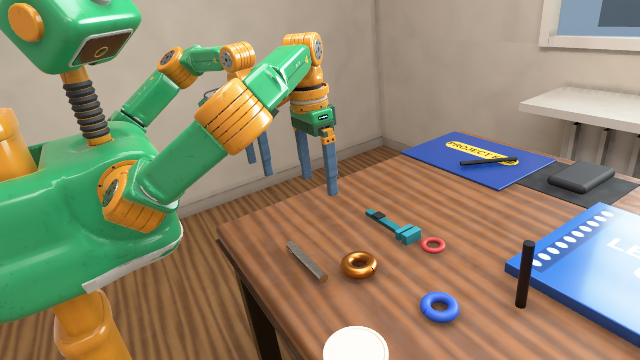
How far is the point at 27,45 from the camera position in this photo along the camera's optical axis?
1.742ft

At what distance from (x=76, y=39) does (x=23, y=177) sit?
8.44 inches

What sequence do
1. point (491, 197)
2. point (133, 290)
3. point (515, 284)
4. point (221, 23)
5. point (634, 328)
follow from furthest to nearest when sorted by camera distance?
1. point (221, 23)
2. point (133, 290)
3. point (491, 197)
4. point (515, 284)
5. point (634, 328)

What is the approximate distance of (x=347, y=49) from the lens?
10.100 ft

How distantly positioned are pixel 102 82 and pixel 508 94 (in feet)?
7.978

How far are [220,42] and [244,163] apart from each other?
0.876 meters

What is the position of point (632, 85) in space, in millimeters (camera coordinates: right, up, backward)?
(1449, 438, -1785)

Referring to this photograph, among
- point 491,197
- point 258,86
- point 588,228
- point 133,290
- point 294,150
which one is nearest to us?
point 258,86

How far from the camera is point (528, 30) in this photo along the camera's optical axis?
2108 mm

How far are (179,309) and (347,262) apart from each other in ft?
4.510

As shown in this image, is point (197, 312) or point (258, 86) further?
point (197, 312)

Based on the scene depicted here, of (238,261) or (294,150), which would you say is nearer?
(238,261)

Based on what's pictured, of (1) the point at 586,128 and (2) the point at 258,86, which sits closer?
(2) the point at 258,86

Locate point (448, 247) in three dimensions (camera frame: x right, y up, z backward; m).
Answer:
(0.317, -0.167, -0.950)

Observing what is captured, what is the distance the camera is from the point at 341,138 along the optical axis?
3333 mm

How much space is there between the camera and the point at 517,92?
2.281 m

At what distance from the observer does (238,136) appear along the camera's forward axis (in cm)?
44.0

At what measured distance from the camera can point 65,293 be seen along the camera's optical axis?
1.935 ft

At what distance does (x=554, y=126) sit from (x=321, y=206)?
5.461 feet

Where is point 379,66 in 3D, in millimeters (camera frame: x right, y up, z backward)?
(505, 963, -3268)

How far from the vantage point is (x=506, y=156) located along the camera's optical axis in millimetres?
1341

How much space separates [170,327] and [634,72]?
2.464 m

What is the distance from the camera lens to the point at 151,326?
6.098 ft
